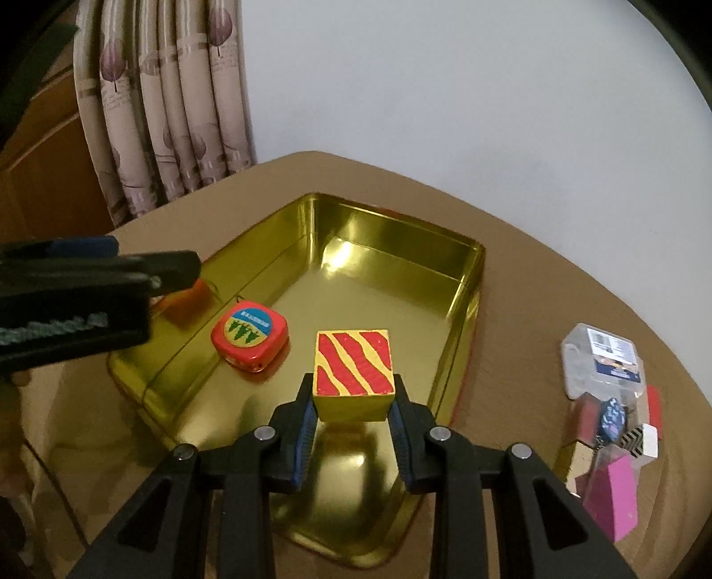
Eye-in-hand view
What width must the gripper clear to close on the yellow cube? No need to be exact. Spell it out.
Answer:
three centimetres
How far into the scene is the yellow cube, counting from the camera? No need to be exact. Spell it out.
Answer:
ten centimetres
